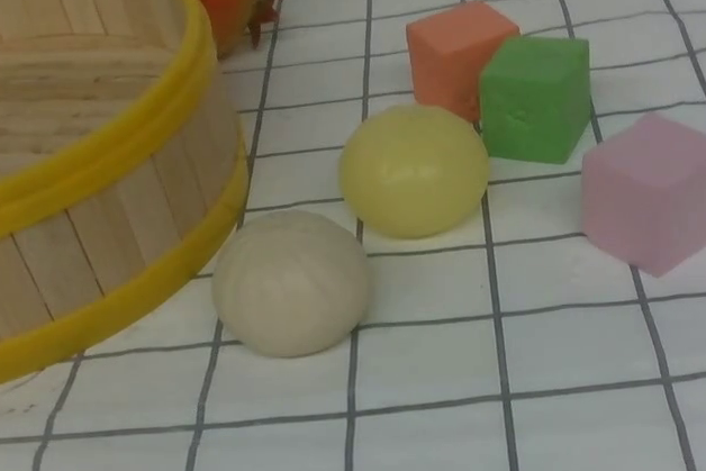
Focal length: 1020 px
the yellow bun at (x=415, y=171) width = 5.5 cm
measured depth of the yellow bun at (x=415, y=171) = 35.9 cm
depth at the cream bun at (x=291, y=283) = 32.4 cm
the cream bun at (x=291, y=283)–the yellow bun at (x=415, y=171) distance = 6.8 cm
